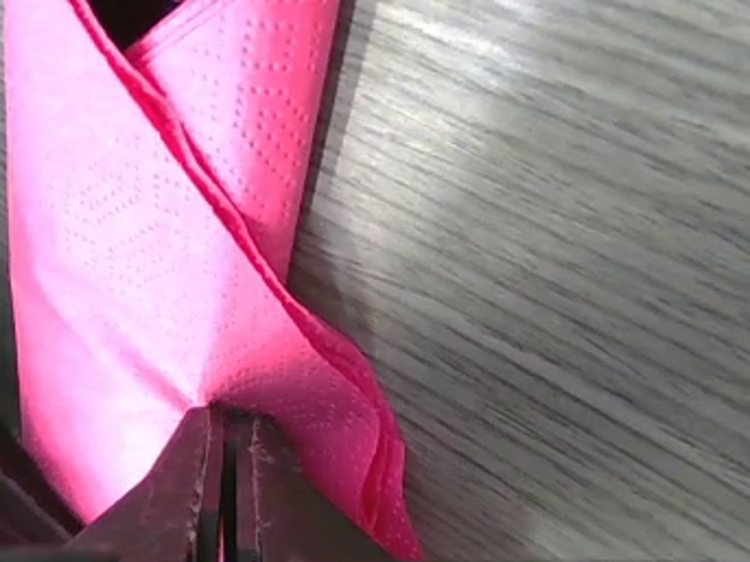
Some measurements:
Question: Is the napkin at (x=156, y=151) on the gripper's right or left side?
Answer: Left.

